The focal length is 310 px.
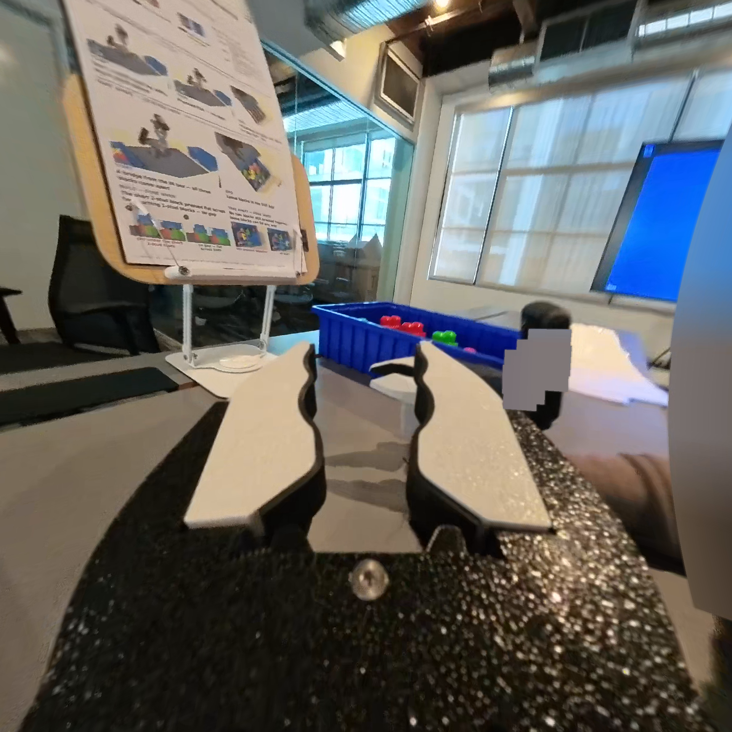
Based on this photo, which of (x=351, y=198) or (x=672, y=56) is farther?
(x=351, y=198)

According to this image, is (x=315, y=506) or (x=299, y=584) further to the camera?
(x=315, y=506)

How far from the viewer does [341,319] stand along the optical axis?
58.1cm

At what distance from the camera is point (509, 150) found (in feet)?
12.238

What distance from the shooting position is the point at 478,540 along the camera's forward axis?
64 millimetres

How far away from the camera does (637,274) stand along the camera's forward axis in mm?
2174

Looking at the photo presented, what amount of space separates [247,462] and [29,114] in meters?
4.032

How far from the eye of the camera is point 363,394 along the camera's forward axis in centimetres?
49.9

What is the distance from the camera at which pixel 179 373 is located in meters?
0.497

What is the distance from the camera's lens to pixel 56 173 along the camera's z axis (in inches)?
102.96

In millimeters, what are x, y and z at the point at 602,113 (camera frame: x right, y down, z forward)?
(2436, -2601, 3158)

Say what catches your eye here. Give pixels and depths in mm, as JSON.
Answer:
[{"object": "grey table", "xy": [99, 455], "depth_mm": 299}, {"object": "blue bin", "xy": [356, 344], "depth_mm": 583}, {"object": "blue screen", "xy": [665, 222], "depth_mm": 2039}, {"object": "wooden board", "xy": [304, 198], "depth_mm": 578}]

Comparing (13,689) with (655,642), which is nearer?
(655,642)

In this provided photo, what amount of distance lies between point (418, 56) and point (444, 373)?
16.424 feet

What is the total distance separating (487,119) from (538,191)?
1.156m

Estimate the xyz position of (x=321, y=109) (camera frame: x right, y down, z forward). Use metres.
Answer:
(-0.595, -3.403, 4.076)

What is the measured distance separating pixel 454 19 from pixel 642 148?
8.347ft

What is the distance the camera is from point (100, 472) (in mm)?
279
